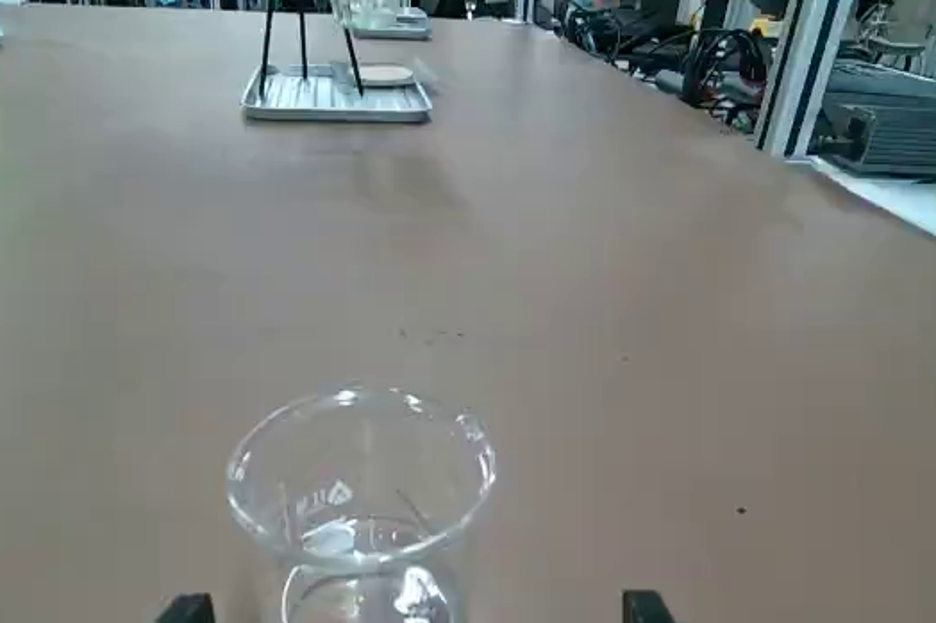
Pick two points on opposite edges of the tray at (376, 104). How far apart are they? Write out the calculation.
Real span: about 20.1 cm
Edges: (245, 91), (426, 95)
Span in pixels = sqrt((426 - 245)^2 + (95 - 91)^2) = 181 px
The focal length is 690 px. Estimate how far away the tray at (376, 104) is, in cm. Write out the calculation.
Depth = focal length * real span / span in pixels = 690 * 20.1 / 181 = 76.6 cm
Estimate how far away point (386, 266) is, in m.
0.413
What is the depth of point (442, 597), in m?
0.187
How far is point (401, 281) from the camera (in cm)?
39.7
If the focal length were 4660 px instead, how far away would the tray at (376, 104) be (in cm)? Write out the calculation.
Depth = focal length * real span / span in pixels = 4660 * 20.1 / 181 = 517.5 cm
